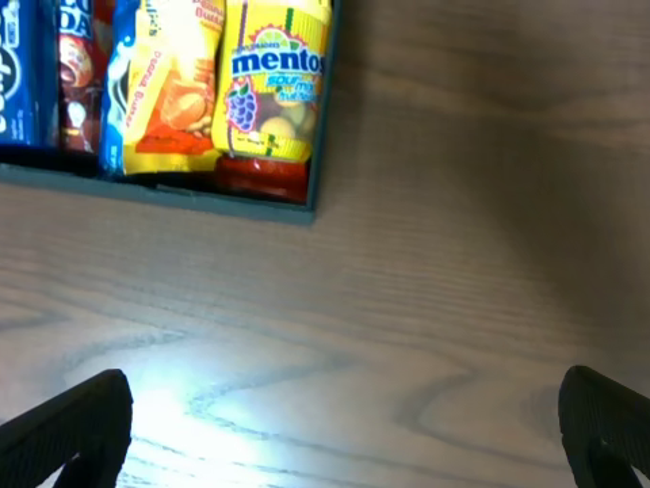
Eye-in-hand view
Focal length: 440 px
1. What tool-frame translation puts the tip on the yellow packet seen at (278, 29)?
3.0 cm to the left, 7.7 cm up and 16.5 cm forward, gripper frame.
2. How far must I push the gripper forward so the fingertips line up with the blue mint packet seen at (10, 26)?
17.1 cm forward.
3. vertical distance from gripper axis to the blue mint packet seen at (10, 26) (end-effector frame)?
Move 7.9 cm up.
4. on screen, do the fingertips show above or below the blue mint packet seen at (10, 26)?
In the picture, the fingertips are below the blue mint packet seen at (10, 26).
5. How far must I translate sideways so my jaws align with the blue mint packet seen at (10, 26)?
16.6 cm to the left or so.
